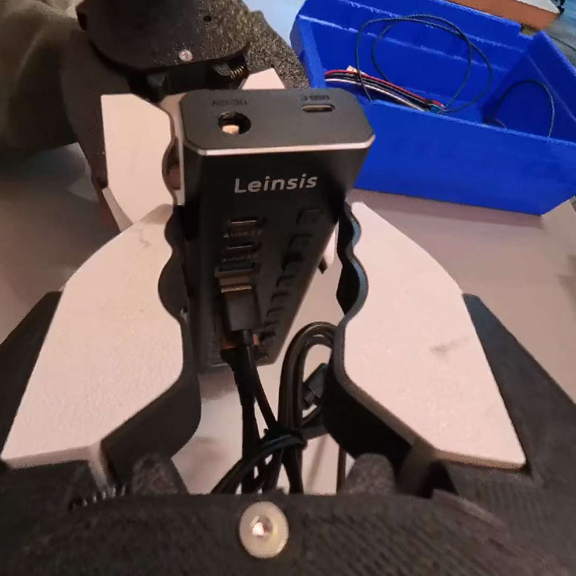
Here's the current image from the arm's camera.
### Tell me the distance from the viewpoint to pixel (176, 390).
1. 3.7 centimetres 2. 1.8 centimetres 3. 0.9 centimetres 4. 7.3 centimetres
4. 7.3 centimetres

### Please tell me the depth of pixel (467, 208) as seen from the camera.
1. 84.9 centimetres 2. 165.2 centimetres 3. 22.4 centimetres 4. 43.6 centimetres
4. 43.6 centimetres

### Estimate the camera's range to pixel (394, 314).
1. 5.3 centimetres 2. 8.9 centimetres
2. 8.9 centimetres

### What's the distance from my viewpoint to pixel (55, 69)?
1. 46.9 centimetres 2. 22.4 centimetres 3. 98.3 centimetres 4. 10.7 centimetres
2. 22.4 centimetres

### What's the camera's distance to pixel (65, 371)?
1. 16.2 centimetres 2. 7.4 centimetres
2. 7.4 centimetres

